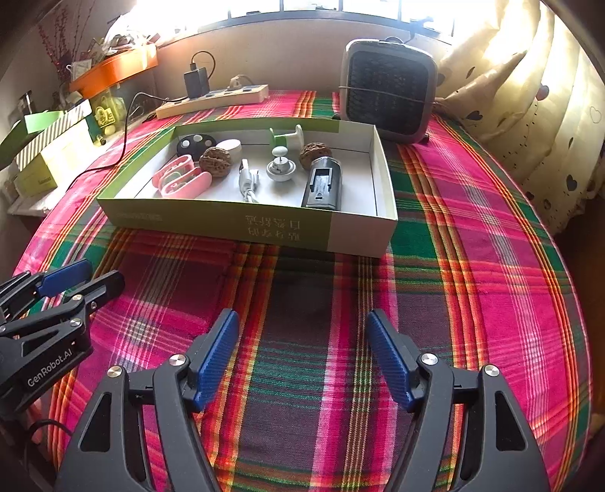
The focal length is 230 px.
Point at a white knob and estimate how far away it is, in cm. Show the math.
Position in the image: (280, 168)
Edges: (271, 161), (296, 170)
Size in the image = √((296 − 271)² + (170 − 161)²) = 27 px
Real size ≈ 2.2 cm
Depth = focal length × real size ÷ size in the image = 230 × 2.2 ÷ 27 = 18.7 cm
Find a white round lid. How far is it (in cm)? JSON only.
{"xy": [231, 146], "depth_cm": 20.7}
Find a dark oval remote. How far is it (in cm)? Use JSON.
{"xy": [197, 144], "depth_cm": 21.6}
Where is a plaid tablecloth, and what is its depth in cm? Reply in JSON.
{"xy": [473, 265], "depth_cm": 14.2}
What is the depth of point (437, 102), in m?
0.36
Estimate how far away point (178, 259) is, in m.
0.15
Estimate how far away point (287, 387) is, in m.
0.10
